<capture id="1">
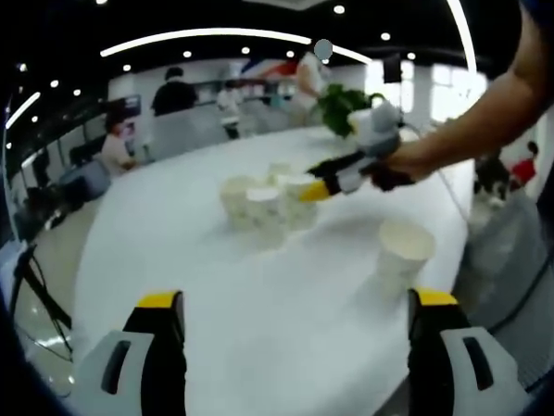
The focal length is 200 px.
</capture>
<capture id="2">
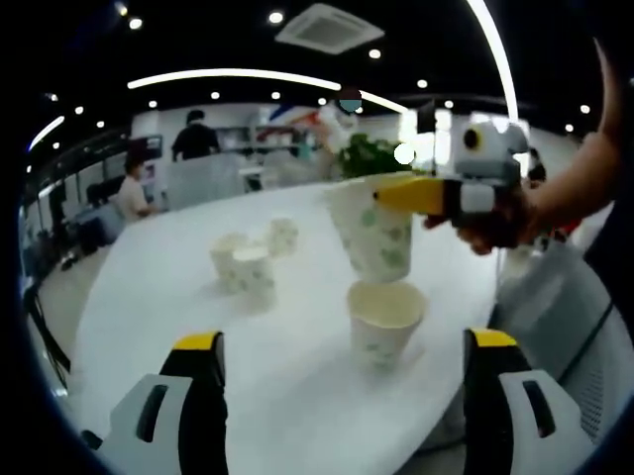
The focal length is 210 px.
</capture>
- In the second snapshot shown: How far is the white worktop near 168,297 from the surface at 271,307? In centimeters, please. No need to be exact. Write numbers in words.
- Twenty centimetres.
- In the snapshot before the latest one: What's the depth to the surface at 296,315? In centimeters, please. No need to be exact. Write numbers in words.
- Twenty-one centimetres.
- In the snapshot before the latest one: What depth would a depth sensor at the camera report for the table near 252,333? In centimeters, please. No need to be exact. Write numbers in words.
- Nineteen centimetres.
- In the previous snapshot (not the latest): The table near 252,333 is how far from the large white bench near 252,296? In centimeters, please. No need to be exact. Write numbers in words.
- Five centimetres.
